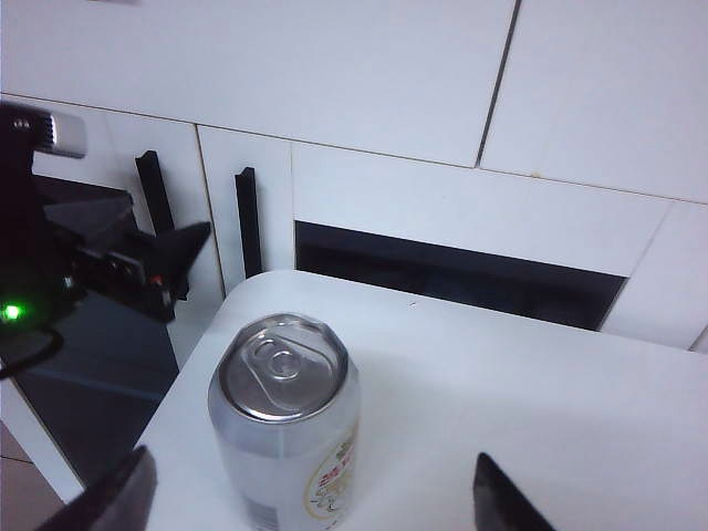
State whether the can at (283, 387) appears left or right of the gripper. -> left
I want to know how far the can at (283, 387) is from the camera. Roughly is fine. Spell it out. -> twenty centimetres
